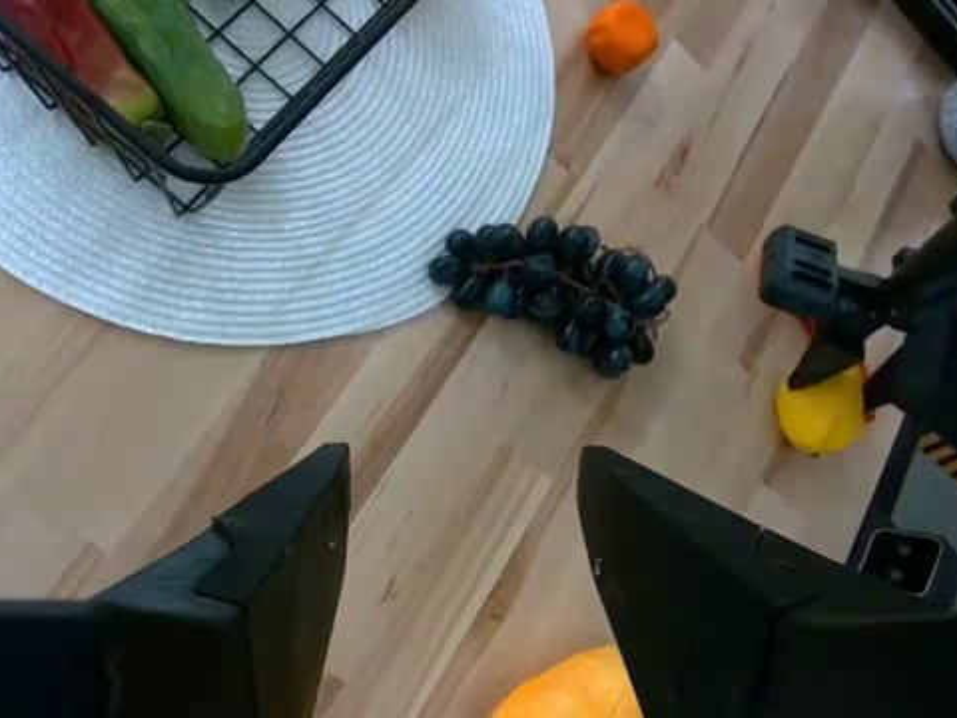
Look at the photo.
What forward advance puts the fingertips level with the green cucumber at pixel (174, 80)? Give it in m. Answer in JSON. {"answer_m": 0.230}
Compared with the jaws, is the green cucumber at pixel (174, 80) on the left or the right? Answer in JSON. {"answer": "left"}
